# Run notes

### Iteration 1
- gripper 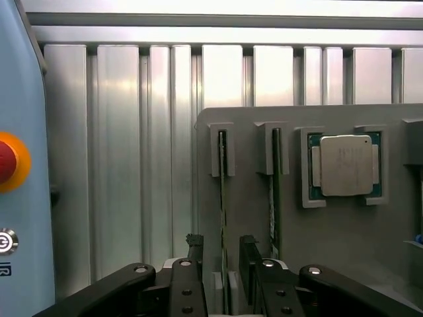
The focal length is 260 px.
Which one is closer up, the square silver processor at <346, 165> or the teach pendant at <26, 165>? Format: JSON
{"estimate": "teach pendant"}
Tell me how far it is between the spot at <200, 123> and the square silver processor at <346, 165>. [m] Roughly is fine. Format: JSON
{"estimate_m": 0.11}
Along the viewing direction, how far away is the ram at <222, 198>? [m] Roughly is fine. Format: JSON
{"estimate_m": 0.18}

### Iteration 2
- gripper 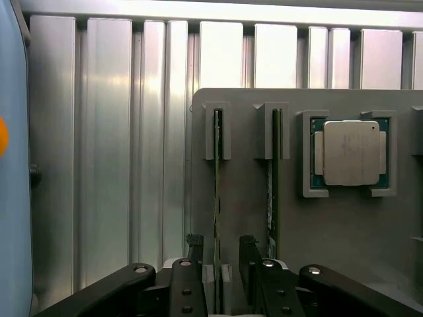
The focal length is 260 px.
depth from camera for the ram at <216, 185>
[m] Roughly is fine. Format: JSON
{"estimate_m": 0.16}

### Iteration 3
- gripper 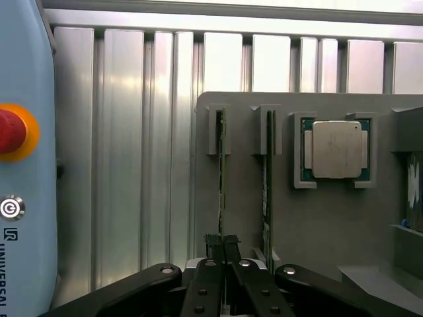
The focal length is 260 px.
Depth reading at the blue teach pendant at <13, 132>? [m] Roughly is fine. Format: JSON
{"estimate_m": 0.15}
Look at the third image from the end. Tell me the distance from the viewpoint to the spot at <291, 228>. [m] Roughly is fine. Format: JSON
{"estimate_m": 0.20}
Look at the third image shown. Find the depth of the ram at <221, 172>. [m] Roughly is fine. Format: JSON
{"estimate_m": 0.20}
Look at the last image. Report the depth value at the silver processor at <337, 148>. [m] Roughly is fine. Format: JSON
{"estimate_m": 0.19}
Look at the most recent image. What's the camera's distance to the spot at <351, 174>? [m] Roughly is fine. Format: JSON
{"estimate_m": 0.20}
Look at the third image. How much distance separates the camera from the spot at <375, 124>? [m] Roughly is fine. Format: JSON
{"estimate_m": 0.20}
